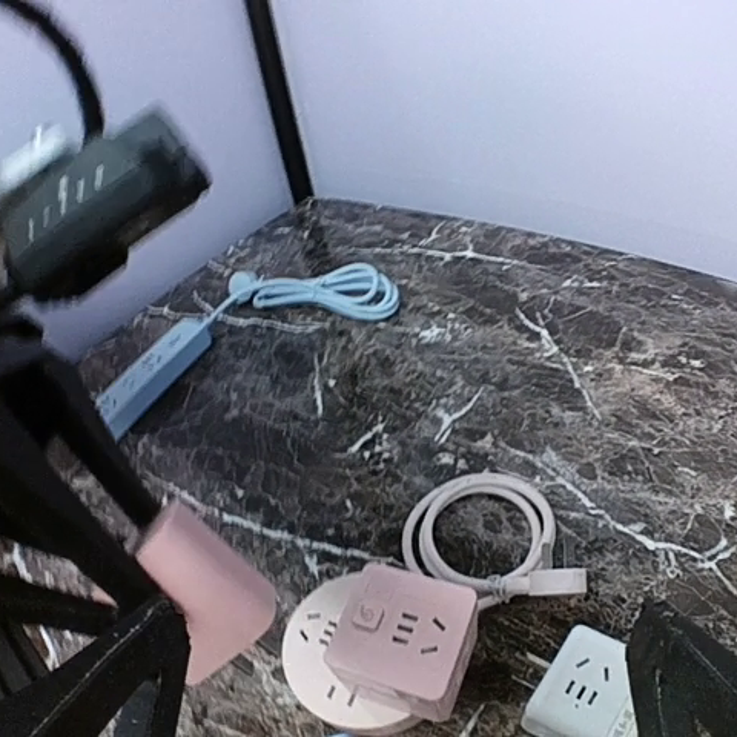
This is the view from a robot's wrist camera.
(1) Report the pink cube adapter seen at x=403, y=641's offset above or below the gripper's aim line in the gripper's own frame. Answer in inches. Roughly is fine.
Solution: down 5 in
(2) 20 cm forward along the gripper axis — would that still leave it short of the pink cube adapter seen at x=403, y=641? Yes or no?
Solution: no
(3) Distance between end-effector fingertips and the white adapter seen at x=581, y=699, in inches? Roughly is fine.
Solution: 7 in
